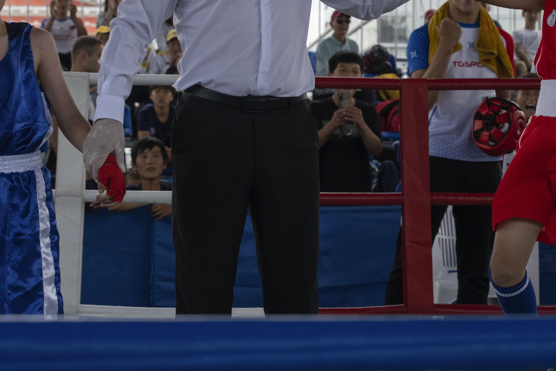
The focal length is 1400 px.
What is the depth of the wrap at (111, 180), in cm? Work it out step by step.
Edges: (103, 162), (121, 201)
Real size ~ 10.7 cm
Apparent size = sqrt((121 - 103)**2 + (201 - 162)**2) = 43 px
Distance = focal length * real size / apparent size = 1400 * 10.7 / 43 = 348.4 cm
